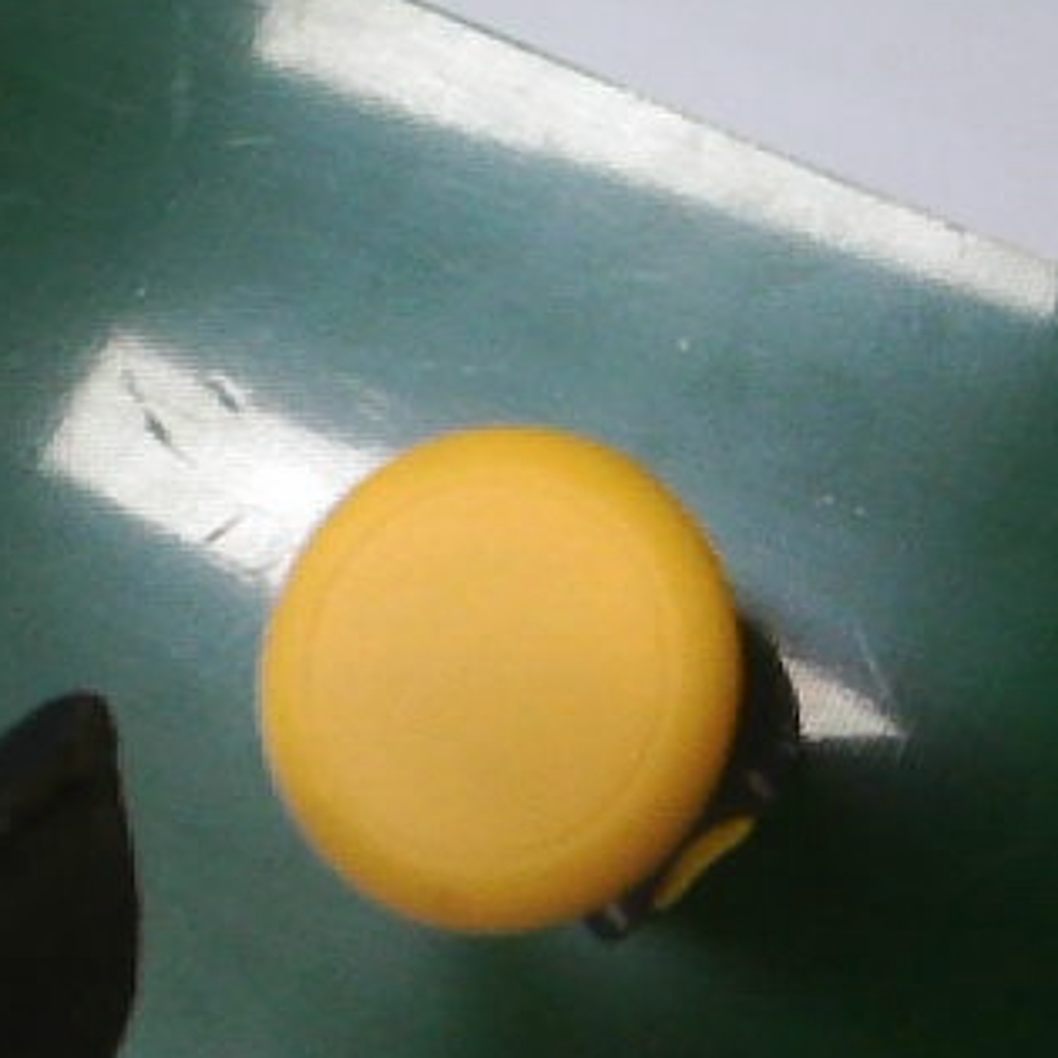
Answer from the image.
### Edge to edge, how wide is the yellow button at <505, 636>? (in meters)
0.037 m

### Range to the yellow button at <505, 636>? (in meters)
0.127 m

